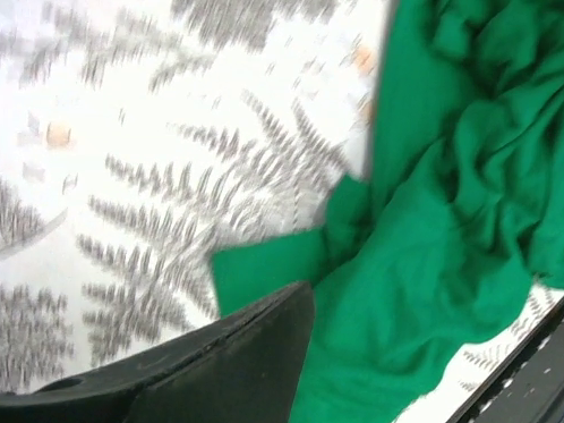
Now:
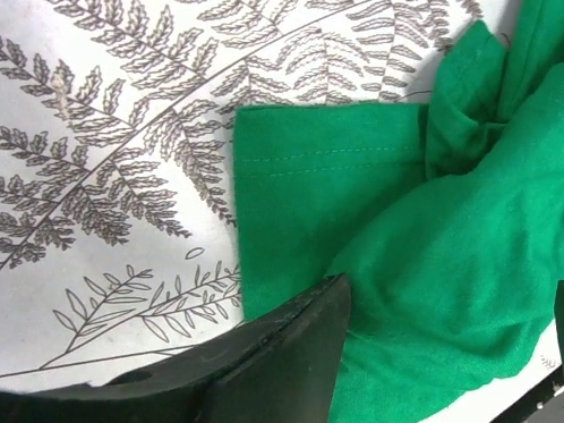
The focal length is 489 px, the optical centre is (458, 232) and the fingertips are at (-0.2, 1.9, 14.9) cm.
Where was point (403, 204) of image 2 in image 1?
[319, 288]
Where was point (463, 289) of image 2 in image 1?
[370, 330]
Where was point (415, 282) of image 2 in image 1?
[336, 332]
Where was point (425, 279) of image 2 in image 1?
[342, 328]
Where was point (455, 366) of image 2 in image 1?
[380, 385]
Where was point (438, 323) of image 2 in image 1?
[360, 357]
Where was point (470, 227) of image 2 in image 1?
[362, 289]
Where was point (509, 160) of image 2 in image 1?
[377, 244]
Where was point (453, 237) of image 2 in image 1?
[352, 298]
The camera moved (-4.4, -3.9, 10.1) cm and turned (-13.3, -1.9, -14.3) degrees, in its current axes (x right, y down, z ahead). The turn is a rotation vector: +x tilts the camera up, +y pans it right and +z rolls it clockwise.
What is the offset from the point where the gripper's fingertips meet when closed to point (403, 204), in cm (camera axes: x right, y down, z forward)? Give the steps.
Same point in image 1: (319, 288)
Lens distortion: small
Without the rotation = (319, 288) rotated by (13.3, 1.9, 14.3) degrees = (340, 141)
Parallax in x = 340 - 403 = -63 px
Pixels from centre = 340 - 458 = -118 px
Depth = (focal length * move right - pixels from centre * move ahead) / parallax = (489 * (-4.4) - (-118) * 10.1) / (-63) = (-2151.6 - (-1191.8)) / (-63) = -959.8 / (-63) = 15.2 cm
Right of the camera = (x - centre x) * depth / focal length = (403 - 458) * 15.2 / 489 = -1.7 cm
Down from the camera = (y - centre y) * depth / focal length = (204 - 232) * 15.2 / 489 = -0.9 cm
Offset = (right, down, depth) - fingertips = (-1.7, -0.9, 15.2) - (-0.2, 1.9, 14.9) = (-1.5, -2.8, 0.3) cm
Between the fingers? no
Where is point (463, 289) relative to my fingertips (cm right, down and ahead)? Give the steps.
Same point in image 1: (370, 330)
Lens distortion: small
Without the rotation = (370, 330) rotated by (13.3, 1.9, 14.3) degrees = (381, 194)
Parallax in y = 194 - 289 = -95 px
Pixels from centre = 194 - 232 = -38 px
Depth = (focal length * move down - pixels from centre * move ahead) / parallax = (489 * (-3.9) - (-38) * 10.1) / (-95) = (-1907.1 - (-383.8)) / (-95) = -1523.3 / (-95) = 16.0 cm
Right of the camera = (x - centre x) * depth / focal length = (463 - 458) * 16.0 / 489 = 0.2 cm
Down from the camera = (y - centre y) * depth / focal length = (289 - 232) * 16.0 / 489 = 1.9 cm
Offset = (right, down, depth) - fingertips = (0.2, 1.9, 16.0) - (-0.2, 1.9, 14.9) = (0.4, 0.0, 1.1) cm
Between the fingers? maybe
